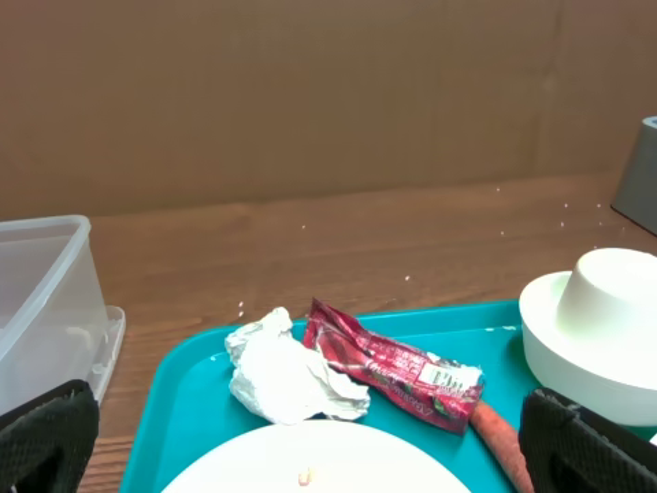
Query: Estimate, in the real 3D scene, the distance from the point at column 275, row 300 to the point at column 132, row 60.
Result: about 34.0 centimeters
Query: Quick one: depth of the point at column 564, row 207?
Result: about 54.8 centimeters
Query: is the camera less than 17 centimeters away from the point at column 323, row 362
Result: no
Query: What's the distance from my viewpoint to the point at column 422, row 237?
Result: about 50.1 centimeters
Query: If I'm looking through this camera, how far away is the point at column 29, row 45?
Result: about 49.4 centimeters
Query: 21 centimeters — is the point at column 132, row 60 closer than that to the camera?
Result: no
